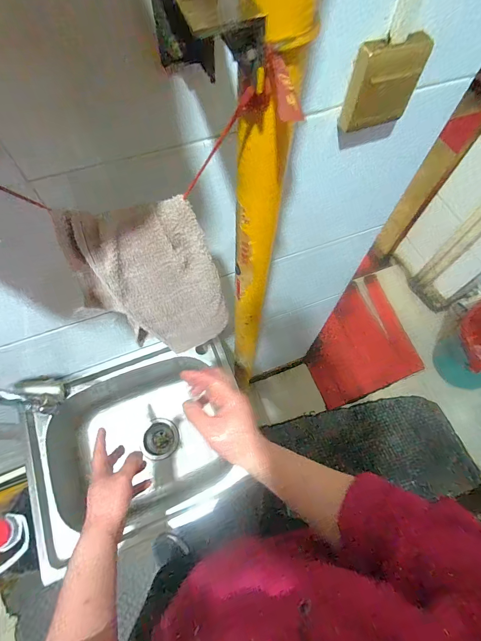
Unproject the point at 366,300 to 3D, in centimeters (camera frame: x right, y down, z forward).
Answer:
(69.9, -11.0, 178.1)

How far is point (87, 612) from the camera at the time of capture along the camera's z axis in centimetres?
37.2

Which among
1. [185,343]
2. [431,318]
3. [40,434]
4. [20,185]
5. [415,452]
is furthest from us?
[431,318]

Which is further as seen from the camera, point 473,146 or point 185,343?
point 473,146

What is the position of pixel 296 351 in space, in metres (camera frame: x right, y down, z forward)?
(0.234, 0.128, 1.335)

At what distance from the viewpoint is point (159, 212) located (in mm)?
287

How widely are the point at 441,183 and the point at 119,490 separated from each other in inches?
70.40

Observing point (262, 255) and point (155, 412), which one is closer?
point (262, 255)

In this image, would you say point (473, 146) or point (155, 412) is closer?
point (155, 412)

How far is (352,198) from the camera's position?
0.73 metres

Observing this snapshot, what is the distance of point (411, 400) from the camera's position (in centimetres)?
153.8

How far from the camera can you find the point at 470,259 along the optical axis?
4.765 ft

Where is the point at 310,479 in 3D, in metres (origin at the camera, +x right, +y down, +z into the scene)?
(0.093, 0.211, 0.427)

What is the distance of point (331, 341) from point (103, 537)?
1464 mm

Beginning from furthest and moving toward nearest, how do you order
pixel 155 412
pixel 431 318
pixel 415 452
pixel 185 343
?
1. pixel 431 318
2. pixel 415 452
3. pixel 155 412
4. pixel 185 343

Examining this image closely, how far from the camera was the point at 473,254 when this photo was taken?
1429mm

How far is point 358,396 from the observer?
5.223ft

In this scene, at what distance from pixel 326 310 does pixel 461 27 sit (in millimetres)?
829

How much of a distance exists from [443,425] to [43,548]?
1.56m

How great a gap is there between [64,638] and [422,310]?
1925 mm

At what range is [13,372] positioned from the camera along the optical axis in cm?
65.9

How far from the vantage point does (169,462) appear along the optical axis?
0.89 meters

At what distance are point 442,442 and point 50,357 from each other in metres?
1.60
